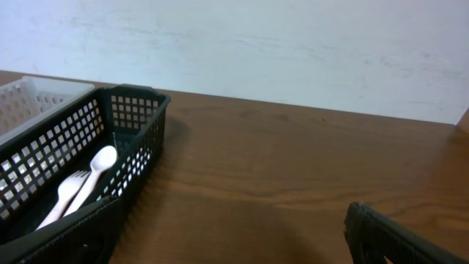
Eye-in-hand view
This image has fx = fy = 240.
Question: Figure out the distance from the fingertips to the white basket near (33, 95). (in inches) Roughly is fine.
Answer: 17 in

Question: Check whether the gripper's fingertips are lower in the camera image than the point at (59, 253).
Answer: no

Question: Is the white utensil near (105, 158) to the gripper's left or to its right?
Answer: left

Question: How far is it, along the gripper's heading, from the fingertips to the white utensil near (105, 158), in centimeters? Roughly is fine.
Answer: 23 cm

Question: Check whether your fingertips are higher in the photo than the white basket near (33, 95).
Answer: no

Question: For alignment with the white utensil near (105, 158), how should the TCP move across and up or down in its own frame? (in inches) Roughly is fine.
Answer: 8 in left, 5 in down

